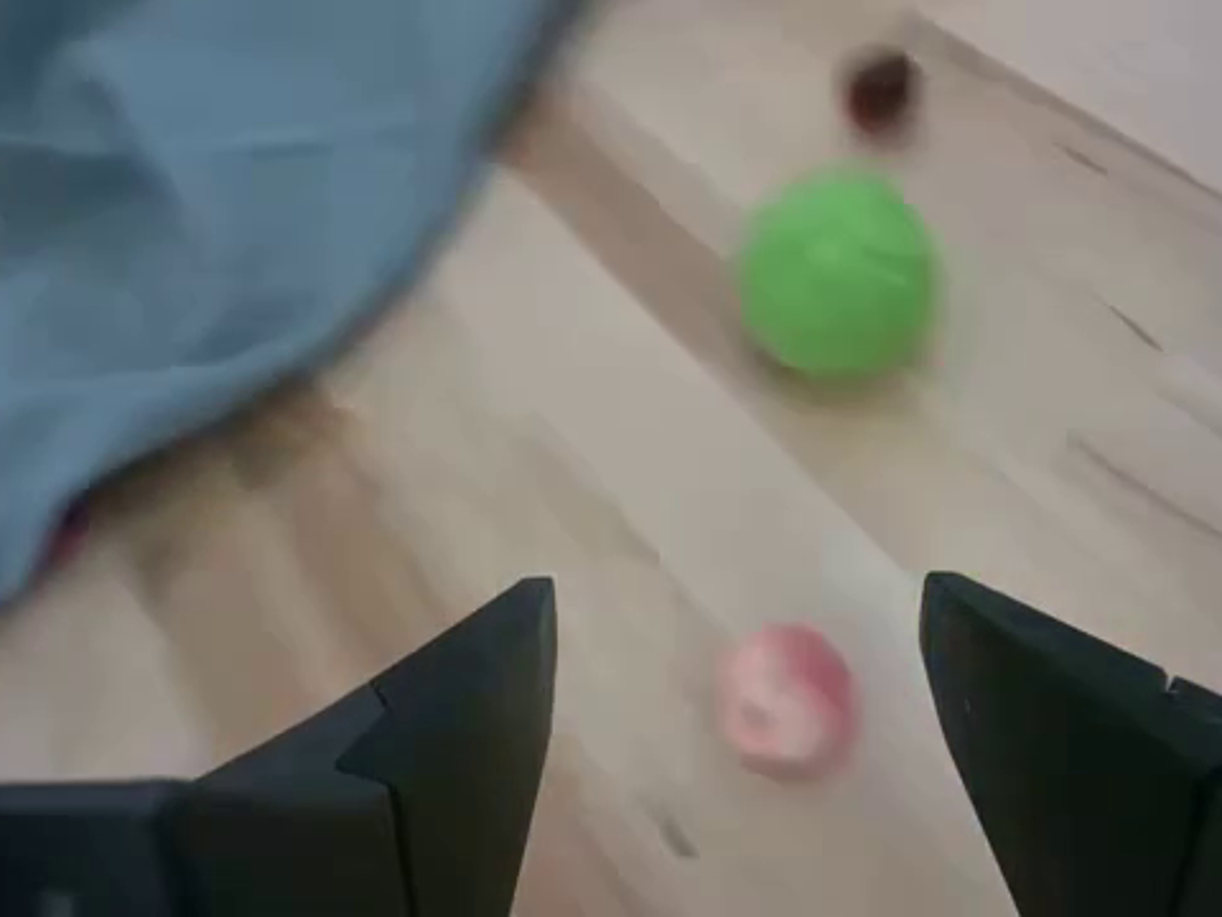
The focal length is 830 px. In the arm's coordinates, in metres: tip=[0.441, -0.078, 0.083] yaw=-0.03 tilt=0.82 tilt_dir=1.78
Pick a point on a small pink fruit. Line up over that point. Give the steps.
Small pink fruit: at (787, 711)
Where the gripper would land: (796, 695)
Offset right in the picture: about -0.002 m
Offset up in the picture: about -0.003 m
Picture right, in the arm's axes = (cos(yaw), sin(yaw)) = (cos(-0.03), sin(-0.03)) = (1.000, -0.030)
Picture up, in the arm's axes = (-sin(yaw), cos(yaw)) = (0.030, 1.000)
Move = offset right * picture right + offset up * picture up = -0.002 * (1.000, -0.030) + (-0.003) * (0.030, 1.000) = (-0.002, -0.003) m
New position = tip + move = (0.441, -0.078) + (-0.002, -0.003) = (0.439, -0.081) m
Distance to move = sqrt((-0.002)^2 + (-0.003)^2) = 0.004 m
Already lined up (within 0.02 m)? 0.004 < 0.02, so yes
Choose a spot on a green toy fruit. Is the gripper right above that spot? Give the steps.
Green toy fruit: at (838, 263)
Where the gripper would land: (796, 695)
Offset right in the picture: about 0.017 m
Offset up in the picture: about 0.096 m
Picture right, in the arm's axes = (cos(yaw), sin(yaw)) = (cos(-0.03), sin(-0.03)) = (1.000, -0.030)
Picture up, in the arm's axes = (-sin(yaw), cos(yaw)) = (0.030, 1.000)
Move = offset right * picture right + offset up * picture up = 0.017 * (1.000, -0.030) + 0.096 * (0.030, 1.000) = (0.020, 0.095) m
New position = tip + move = (0.441, -0.078) + (0.020, 0.095) = (0.461, 0.017) m
Distance to move = sqrt(0.020^2 + 0.095^2) = 0.097 m
Lined up (within 0.02 m)? 0.097 >= 0.02, so no
